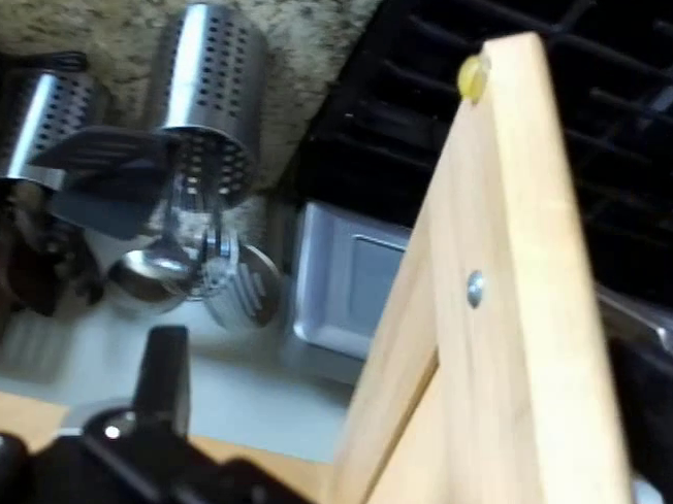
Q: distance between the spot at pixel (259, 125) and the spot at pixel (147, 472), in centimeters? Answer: 65.1 centimeters
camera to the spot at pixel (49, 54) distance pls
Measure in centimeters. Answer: 80.8 centimeters
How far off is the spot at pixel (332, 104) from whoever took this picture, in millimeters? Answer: 861 millimeters
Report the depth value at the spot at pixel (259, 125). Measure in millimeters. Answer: 730 millimeters
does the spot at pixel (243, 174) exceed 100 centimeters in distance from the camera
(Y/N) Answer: N
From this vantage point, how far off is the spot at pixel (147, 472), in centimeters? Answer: 9.9 centimeters
